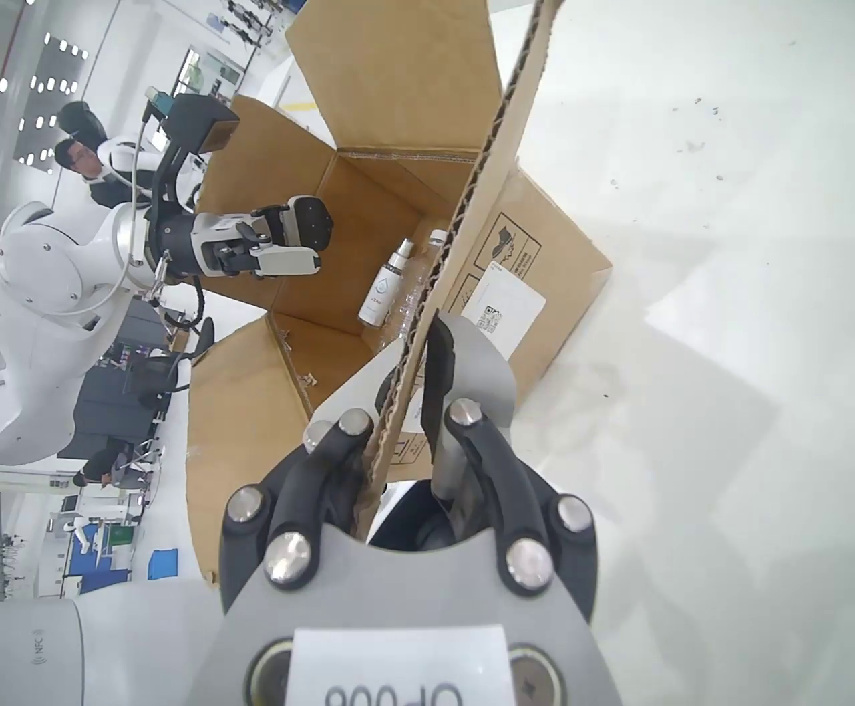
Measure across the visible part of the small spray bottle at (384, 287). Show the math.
Actual size ≈ 13.2 cm
Endpoints: (367, 325), (407, 239)
Apparent size = √((407 - 367)² + (325 - 239)²) = 95 px
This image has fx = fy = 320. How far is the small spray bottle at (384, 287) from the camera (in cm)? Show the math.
Distance from the camera = focal length × actual size / apparent size = 320 × 13.2 / 95 = 44.5 cm
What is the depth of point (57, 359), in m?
0.307
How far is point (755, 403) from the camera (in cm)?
18.8
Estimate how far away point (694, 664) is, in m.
0.172
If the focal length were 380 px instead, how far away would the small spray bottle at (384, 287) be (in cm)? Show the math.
Distance from the camera = focal length × actual size / apparent size = 380 × 13.2 / 95 = 52.8 cm
